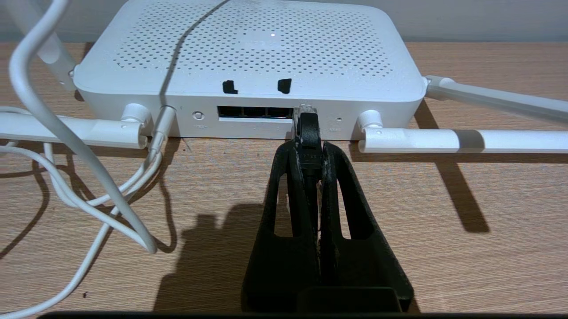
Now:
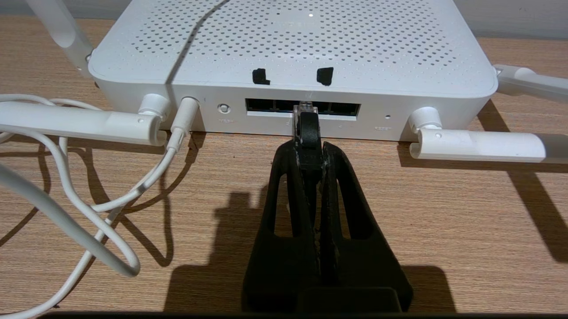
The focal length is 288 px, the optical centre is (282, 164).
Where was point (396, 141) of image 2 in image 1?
[348, 141]
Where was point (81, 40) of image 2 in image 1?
[65, 56]
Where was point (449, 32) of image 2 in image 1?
[387, 49]
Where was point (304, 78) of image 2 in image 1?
[267, 88]
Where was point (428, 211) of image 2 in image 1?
[376, 197]
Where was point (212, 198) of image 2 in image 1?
[190, 194]
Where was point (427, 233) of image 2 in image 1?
[375, 214]
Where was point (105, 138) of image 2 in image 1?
[92, 142]
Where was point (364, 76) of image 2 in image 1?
[317, 86]
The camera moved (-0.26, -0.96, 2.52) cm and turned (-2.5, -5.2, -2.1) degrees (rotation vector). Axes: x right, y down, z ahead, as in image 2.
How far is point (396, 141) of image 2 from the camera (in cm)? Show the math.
In image 1: (348, 141)
Lens distortion: small
Corrected for the turn = (348, 141) rotated by (2.5, 5.2, 2.1) degrees = (378, 131)
Parallax in x = 378 - 396 = -18 px
Pixels from centre = 378 - 282 = 96 px
Depth = (focal length * move right - pixels from centre * move ahead) / parallax = (288 * (-0.26) - 96 * 2.52) / (-18) = (-74.88 - 241.92) / (-18) = -316.8 / (-18) = 17.6 cm
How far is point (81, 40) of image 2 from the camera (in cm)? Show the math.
In image 1: (65, 56)
Lens distortion: small
Corrected for the turn = (65, 56) rotated by (2.5, 5.2, 2.1) degrees = (104, 41)
Parallax in x = 104 - 81 = 23 px
Pixels from centre = 104 - 282 = -178 px
Depth = (focal length * move right - pixels from centre * move ahead) / parallax = (288 * (-0.26) - (-178) * 2.52) / 23 = (-74.88 - (-448.56)) / 23 = 373.68 / 23 = 16.2 cm
